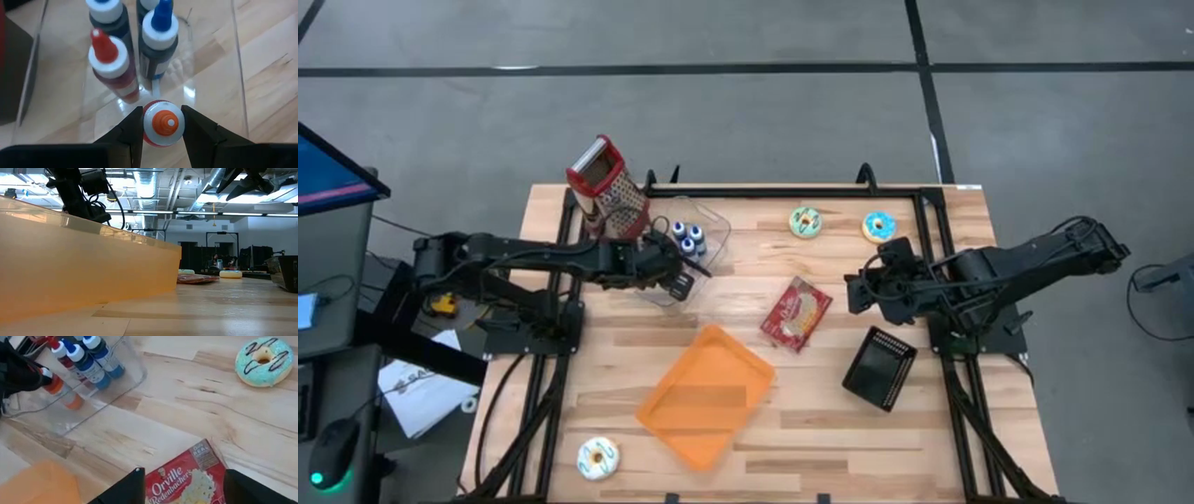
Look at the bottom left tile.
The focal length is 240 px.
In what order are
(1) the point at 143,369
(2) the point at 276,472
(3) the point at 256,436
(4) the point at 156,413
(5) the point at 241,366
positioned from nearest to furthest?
(2) the point at 276,472
(3) the point at 256,436
(5) the point at 241,366
(4) the point at 156,413
(1) the point at 143,369

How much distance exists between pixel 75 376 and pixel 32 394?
16.2 centimetres

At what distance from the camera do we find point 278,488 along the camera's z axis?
29.8 cm

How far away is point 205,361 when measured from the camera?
440 mm

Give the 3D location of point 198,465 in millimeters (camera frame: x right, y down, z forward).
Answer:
(70, 64, 338)

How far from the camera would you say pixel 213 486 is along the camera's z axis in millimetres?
317

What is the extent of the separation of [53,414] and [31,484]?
0.551 ft

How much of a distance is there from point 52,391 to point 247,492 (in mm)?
442

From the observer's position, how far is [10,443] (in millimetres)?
557

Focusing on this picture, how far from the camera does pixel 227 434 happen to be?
0.359 m

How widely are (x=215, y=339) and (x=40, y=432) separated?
40.0 centimetres

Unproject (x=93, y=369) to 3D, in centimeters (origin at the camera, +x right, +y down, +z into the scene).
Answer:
(-10.1, -9.3, 46.7)

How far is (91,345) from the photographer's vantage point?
0.438m

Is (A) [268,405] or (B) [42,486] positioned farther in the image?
(B) [42,486]

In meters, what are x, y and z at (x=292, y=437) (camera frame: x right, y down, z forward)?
(0.196, 0.024, 0.320)

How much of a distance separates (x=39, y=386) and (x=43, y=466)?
0.137 m

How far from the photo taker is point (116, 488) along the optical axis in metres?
0.083

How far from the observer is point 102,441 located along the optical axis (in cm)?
45.0

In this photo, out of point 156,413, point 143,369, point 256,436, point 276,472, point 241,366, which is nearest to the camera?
point 276,472

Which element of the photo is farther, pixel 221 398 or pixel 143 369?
pixel 143 369

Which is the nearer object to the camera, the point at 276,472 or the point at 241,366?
the point at 276,472

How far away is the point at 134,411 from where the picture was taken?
45.3cm

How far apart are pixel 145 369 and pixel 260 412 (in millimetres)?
237
